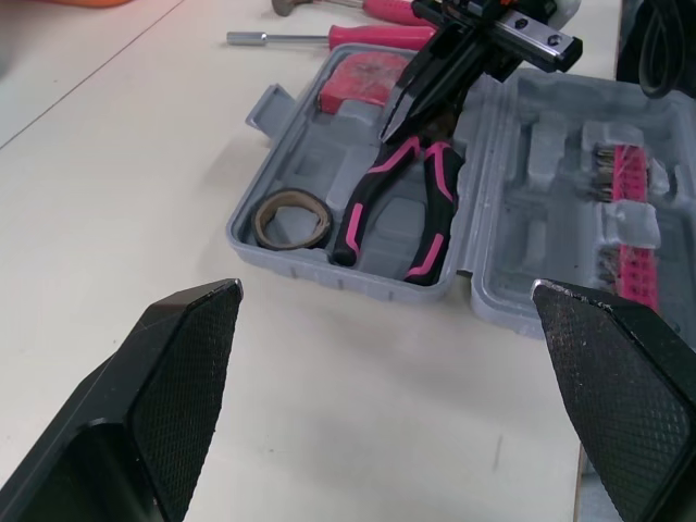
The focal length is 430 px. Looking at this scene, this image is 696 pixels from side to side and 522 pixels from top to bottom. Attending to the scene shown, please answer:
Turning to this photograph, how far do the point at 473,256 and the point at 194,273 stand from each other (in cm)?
14.5

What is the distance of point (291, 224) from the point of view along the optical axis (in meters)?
0.238

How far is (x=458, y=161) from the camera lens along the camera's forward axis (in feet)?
0.839

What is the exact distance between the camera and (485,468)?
0.174m

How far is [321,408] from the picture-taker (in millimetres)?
189

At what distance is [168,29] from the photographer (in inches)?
15.05

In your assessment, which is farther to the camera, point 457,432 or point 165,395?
point 457,432

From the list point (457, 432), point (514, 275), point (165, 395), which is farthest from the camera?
point (514, 275)

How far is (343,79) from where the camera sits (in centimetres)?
29.8

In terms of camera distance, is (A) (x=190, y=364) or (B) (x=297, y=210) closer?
(A) (x=190, y=364)

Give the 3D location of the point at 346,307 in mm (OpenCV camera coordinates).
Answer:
(-1, 24, 216)

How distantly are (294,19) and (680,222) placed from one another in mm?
340

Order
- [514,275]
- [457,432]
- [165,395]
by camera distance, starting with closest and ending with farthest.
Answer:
[165,395] → [457,432] → [514,275]

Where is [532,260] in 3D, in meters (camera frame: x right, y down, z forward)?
(0.095, 0.000, 0.222)

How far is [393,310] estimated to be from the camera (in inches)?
8.45

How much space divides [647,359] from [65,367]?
0.756ft

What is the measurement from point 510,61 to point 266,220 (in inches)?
6.41

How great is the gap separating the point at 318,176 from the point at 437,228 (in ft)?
0.269

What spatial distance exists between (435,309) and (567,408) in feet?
0.419

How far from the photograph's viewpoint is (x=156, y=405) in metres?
0.061

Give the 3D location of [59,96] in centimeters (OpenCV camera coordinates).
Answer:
(-22.6, -12.7, 33.1)

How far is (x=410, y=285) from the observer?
20.1 cm

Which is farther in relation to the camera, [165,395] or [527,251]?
[527,251]
